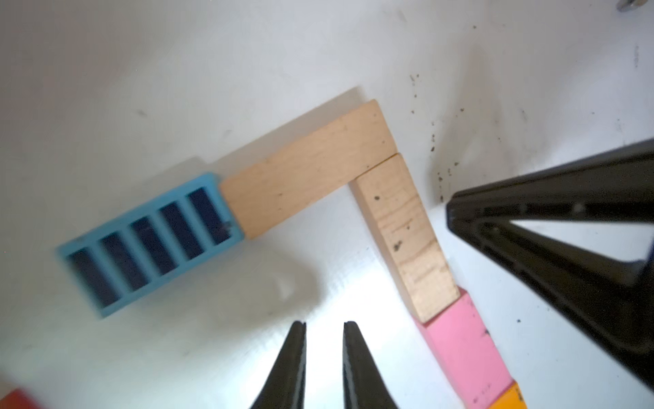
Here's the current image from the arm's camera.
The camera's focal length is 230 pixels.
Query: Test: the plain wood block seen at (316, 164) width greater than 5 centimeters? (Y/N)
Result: N
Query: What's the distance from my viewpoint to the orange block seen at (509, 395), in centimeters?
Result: 12.5 centimeters
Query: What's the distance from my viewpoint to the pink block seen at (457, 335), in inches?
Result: 4.5 inches
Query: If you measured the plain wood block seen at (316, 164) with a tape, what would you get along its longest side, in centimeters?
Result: 7.2 centimeters
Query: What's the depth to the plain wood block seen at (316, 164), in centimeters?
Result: 9.3 centimeters
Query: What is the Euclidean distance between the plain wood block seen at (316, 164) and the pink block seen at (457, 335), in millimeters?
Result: 107 millimeters
